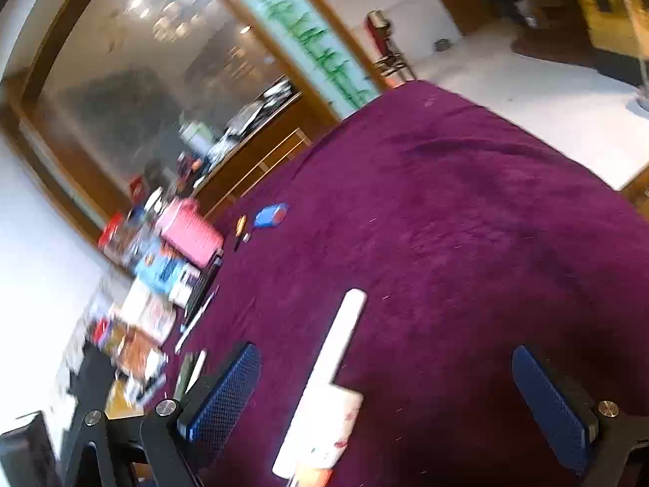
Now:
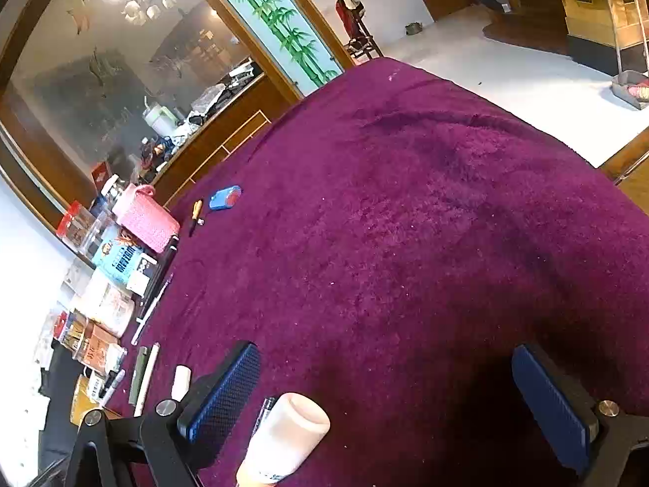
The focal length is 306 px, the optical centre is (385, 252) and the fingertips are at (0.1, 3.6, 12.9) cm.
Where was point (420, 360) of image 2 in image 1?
[466, 363]
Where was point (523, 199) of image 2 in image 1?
[554, 222]
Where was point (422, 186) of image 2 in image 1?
[465, 210]
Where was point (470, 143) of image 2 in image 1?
[507, 171]
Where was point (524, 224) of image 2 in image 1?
[555, 245]
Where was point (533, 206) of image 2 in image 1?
[563, 228]
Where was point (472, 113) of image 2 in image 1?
[507, 142]
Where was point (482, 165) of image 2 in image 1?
[518, 192]
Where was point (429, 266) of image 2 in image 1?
[475, 282]
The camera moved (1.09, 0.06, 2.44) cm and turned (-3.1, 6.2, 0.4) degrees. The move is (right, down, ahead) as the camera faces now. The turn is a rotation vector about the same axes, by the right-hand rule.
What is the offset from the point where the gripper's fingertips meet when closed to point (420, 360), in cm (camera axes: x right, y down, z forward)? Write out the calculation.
Same point in image 1: (466, 363)
Lens distortion: too large to triangulate
Depth: about 13.4 cm
Right of the camera: about 1.6 cm
Down from the camera: about 4.9 cm
Offset = (right, down, depth) - fingertips = (1.6, 4.9, 13.4) - (0.1, 3.6, 12.9) = (1.5, 1.3, 0.5) cm
Between the fingers? maybe
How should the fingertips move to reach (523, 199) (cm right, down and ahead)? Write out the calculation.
Same point in image 1: (554, 222)
Lens distortion: too large to triangulate
Depth: about 14.9 cm
Right of the camera: about 7.3 cm
Down from the camera: about -2.9 cm
Offset = (right, down, depth) - fingertips = (7.3, -2.9, 14.9) - (0.1, 3.6, 12.9) = (7.2, -6.5, 2.0) cm
Between the fingers? no
